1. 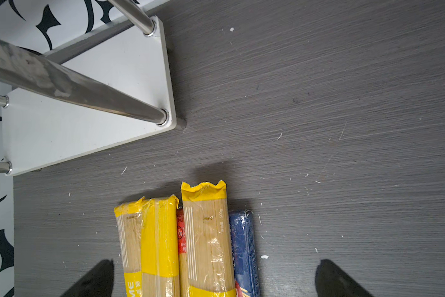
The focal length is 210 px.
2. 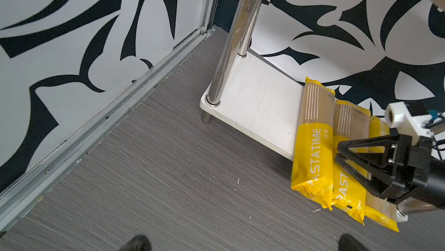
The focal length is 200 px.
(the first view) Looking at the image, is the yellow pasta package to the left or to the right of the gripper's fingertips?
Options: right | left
left
